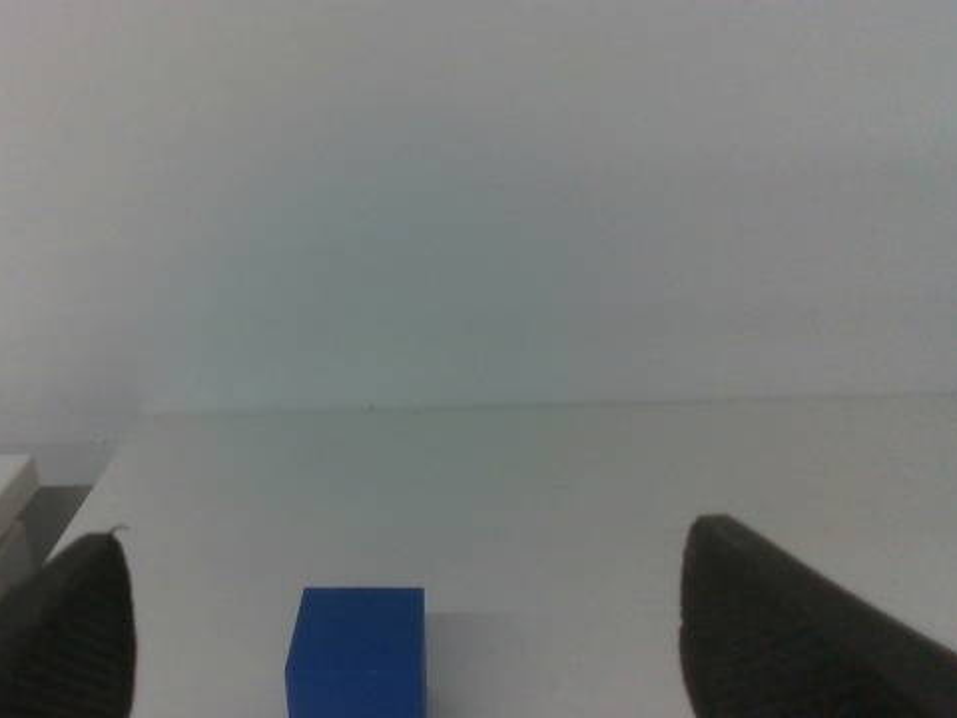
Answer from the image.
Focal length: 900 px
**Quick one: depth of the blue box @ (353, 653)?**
13.6 inches

